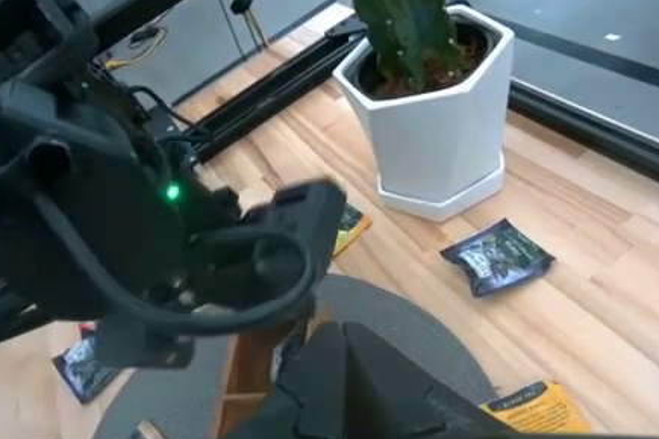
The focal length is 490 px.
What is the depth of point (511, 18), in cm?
205.1
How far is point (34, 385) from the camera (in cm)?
54.0
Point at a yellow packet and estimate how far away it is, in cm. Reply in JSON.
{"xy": [540, 410], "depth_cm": 32.8}
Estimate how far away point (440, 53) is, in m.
0.387
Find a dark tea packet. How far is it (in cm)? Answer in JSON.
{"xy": [500, 258], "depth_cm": 40.9}
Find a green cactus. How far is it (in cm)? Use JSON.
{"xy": [402, 14], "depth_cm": 35.7}
